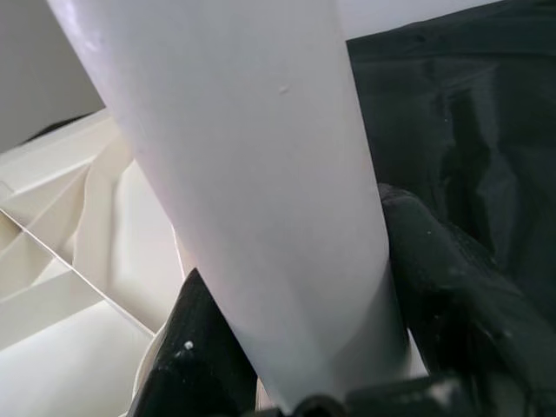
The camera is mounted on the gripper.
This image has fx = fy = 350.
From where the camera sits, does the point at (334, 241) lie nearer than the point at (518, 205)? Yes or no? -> yes
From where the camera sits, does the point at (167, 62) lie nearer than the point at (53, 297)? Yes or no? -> yes
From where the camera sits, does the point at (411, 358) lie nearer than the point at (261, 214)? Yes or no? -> no
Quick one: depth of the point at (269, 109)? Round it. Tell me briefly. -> Depth: 0.05 meters.
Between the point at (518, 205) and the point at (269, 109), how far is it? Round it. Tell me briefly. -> Around 0.18 meters, point to point.
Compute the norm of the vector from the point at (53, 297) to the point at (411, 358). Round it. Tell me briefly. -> Roughly 0.25 meters in a straight line.
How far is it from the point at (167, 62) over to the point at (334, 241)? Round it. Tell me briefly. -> Around 0.04 meters, point to point.
